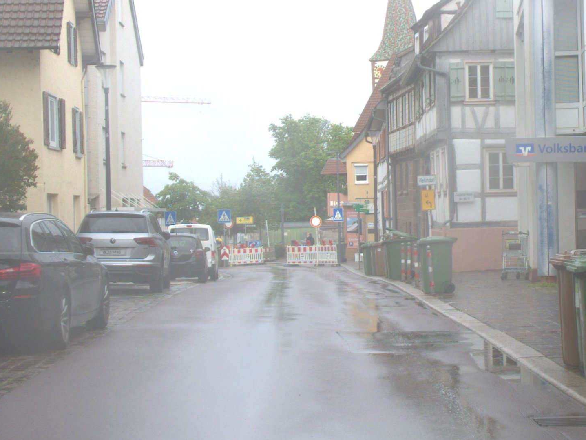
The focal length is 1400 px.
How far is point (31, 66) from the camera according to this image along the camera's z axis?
1554 inches

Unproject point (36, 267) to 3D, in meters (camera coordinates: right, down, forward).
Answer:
(-2.60, 0.48, 14.24)

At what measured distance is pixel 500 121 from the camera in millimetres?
42302

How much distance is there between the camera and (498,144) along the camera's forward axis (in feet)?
139

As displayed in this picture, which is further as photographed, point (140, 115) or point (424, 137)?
point (140, 115)

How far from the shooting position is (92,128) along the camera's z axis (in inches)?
1825

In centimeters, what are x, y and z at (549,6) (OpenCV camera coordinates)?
(502, -413, 2720)

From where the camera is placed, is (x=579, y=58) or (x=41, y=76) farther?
(x=41, y=76)

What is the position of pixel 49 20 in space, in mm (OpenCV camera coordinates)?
(-6845, -5565, 39405)

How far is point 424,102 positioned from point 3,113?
2509 centimetres

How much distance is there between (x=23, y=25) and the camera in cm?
3907

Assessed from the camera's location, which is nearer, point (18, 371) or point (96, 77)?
point (18, 371)

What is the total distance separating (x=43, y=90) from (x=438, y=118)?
1404 cm

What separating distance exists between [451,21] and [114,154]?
13124 mm

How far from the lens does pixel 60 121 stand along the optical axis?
40.0 m

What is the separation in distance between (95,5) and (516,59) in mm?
14079

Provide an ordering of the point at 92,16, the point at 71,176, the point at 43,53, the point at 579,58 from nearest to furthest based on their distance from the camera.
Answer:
the point at 579,58, the point at 43,53, the point at 71,176, the point at 92,16

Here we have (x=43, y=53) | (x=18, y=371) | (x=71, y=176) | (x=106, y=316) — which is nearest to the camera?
(x=18, y=371)

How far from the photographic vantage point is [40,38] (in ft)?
127

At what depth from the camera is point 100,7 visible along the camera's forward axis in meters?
46.3

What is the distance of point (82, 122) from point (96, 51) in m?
4.18

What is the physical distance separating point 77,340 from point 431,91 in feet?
119

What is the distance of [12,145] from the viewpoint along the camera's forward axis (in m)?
31.5
